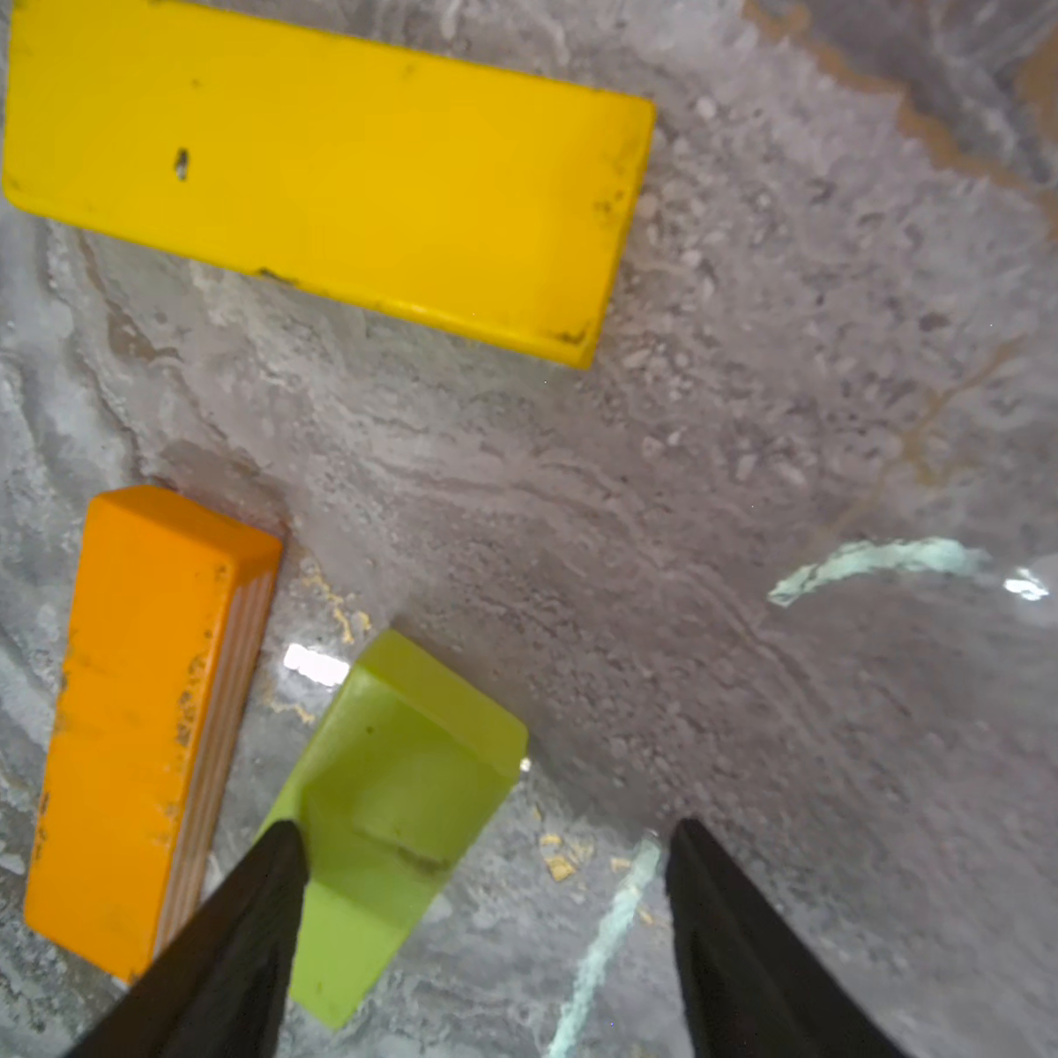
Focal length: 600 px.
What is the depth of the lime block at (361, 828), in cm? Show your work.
True size ≈ 3.0 cm
Edge pixels: (288, 777), (444, 887)
Apparent size = √((444 - 288)² + (887 - 777)²) = 191 px
Depth = focal length × true size / apparent size = 600 × 3.0 / 191 = 9.4 cm
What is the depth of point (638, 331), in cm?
8.8
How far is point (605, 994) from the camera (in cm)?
11.0
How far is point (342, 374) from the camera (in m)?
0.098
